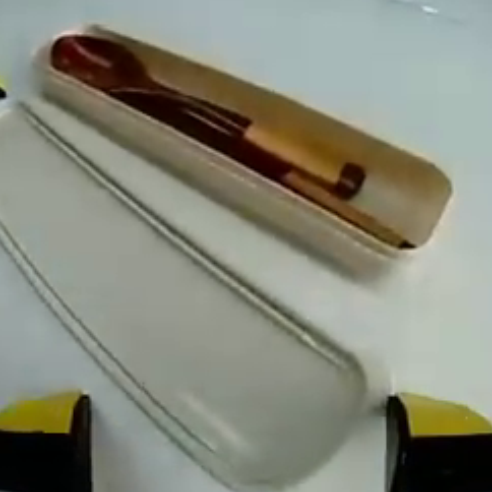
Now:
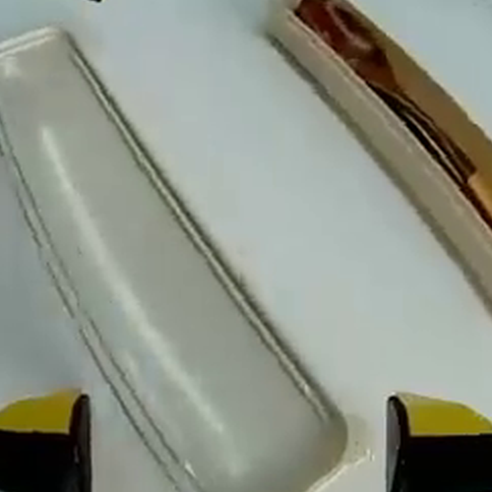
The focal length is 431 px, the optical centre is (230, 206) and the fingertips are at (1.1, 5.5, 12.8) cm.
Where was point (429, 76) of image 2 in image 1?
[184, 57]
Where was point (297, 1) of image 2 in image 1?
[49, 53]
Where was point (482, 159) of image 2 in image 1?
[261, 110]
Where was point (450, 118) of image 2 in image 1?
[212, 87]
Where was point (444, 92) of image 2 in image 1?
[200, 65]
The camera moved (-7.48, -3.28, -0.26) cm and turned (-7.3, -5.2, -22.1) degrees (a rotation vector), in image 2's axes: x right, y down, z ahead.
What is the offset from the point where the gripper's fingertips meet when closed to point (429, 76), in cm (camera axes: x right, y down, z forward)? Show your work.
In image 1: (184, 57)
Lens distortion: too large to triangulate
Estimated depth ≈ 20.5 cm
Right of the camera ≈ 10.6 cm
Down from the camera ≈ -7.0 cm
From the fingertips = (right, down, depth) - fingertips = (10.6, -7.0, 20.5) - (1.1, 5.5, 12.8) = (9.5, -12.5, 7.7) cm
Would closing now pinch that exact spot? no
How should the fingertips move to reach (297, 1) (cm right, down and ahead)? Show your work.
In image 1: (49, 53)
Lens distortion: too large to triangulate
Estimated depth ≈ 23.0 cm
Right of the camera ≈ 3.9 cm
Down from the camera ≈ -12.1 cm
From the fingertips = (right, down, depth) - fingertips = (3.9, -12.1, 23.0) - (1.1, 5.5, 12.8) = (2.8, -17.6, 10.2) cm
Would closing now pinch that exact spot? no
